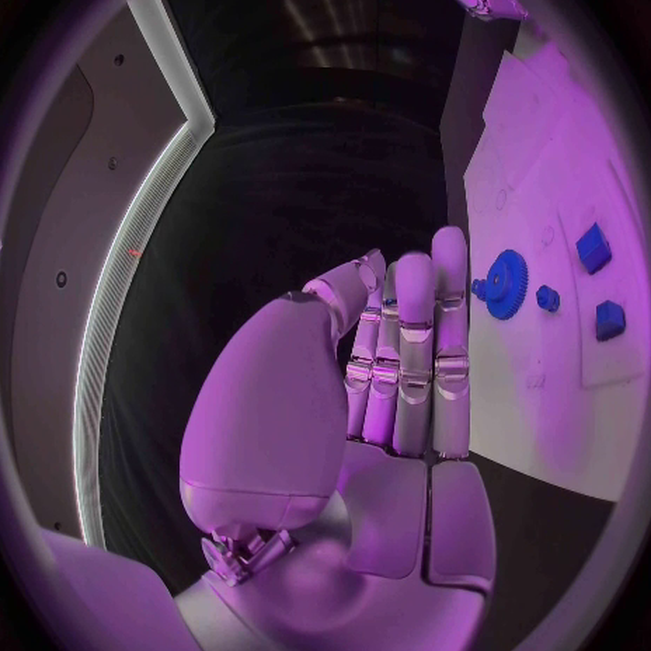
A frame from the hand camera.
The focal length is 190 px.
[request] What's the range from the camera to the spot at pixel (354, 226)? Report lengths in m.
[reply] 0.662
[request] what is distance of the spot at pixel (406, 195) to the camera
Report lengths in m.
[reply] 0.663
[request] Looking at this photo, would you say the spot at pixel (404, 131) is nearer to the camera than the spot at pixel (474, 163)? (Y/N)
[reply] N
